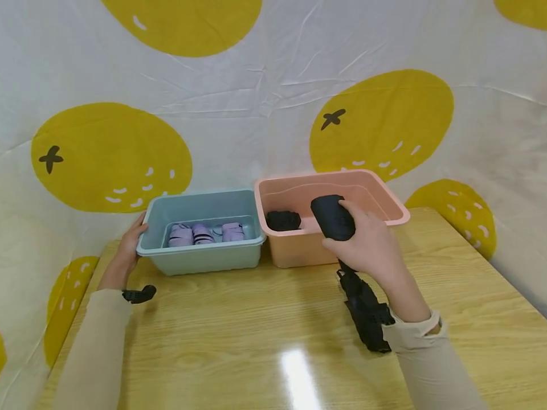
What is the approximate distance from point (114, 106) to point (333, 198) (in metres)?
0.468

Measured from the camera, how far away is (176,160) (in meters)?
0.629

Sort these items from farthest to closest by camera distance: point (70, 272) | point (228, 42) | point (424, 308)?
point (70, 272), point (228, 42), point (424, 308)

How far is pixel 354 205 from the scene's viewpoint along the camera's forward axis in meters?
0.439

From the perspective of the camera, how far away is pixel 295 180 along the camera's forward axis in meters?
0.731

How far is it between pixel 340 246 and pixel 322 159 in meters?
0.364

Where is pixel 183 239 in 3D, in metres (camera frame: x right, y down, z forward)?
(-0.245, 0.104, 0.705)

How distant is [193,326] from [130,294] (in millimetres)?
160

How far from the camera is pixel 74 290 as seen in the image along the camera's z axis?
0.574m

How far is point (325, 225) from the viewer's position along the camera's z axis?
463 mm

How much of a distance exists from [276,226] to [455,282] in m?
0.454

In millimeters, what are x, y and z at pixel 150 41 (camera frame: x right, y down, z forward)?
(-213, -315, 438)

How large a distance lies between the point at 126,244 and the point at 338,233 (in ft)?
1.400

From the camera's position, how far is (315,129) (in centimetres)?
63.5

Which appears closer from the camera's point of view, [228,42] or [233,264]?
[228,42]

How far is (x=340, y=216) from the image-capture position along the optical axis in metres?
0.454

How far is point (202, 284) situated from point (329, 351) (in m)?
0.321

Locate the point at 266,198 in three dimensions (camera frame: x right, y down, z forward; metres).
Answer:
(-0.021, -0.020, 0.749)

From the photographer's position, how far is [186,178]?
2.199ft

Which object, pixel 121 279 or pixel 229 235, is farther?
pixel 229 235

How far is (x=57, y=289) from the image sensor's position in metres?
0.520

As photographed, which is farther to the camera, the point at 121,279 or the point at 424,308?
the point at 121,279

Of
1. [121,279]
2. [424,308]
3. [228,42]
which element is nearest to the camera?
[424,308]
